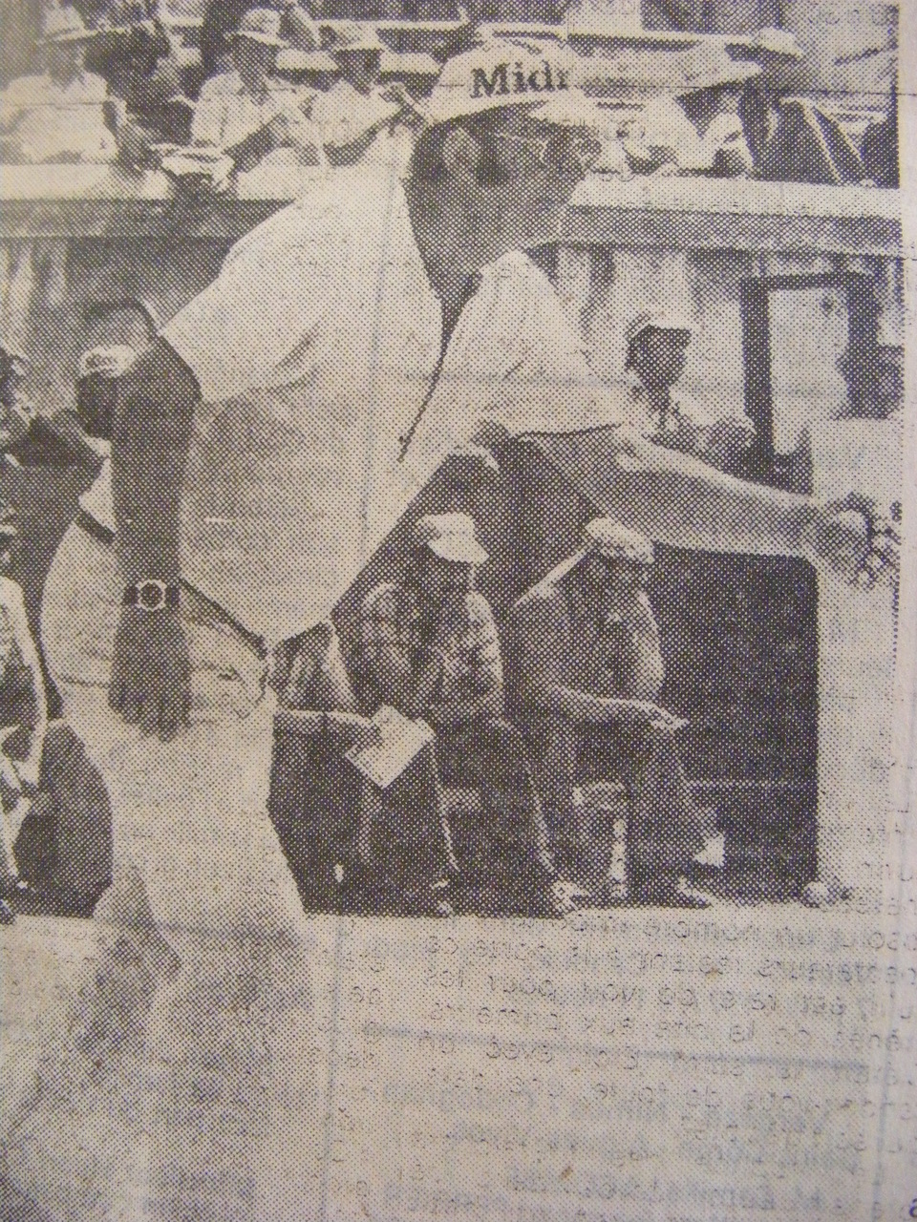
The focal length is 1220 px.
(1) Give the 3D distance separating the person in dark clothing seen at x=607, y=709 and the spectator wearing hat seen at x=458, y=701. Tell me briefly.
Solution: Just about 1.5 feet.
(2) At what distance from the camera does the blurred background figure seen at x=671, y=404 appear? Answer in a sentence.
Solution: It's roughly 12.6 feet from the lens.
(3) Tell me the distance from the viewpoint to the person in dark clothing seen at x=607, y=709. Answer in a sentence.
Solution: Its depth is about 12.4 feet.
(4) what depth is the spectator wearing hat seen at x=458, y=701 at
Answer in a sentence.
Solution: It's roughly 12.4 feet from the lens.
(5) How far is the blurred background figure seen at x=671, y=404 to the surface at x=216, y=805? Tell me briefly.
Solution: Close to 6.2 feet.
(6) From the surface at x=551, y=1000, how far is the surface at x=857, y=560? Tell me briefly.
Solution: 5.4 feet or so.
(7) Where along the depth axis is the surface at x=142, y=160, counting from the camera? Answer in a sentence.
Solution: Its depth is about 13.0 feet.
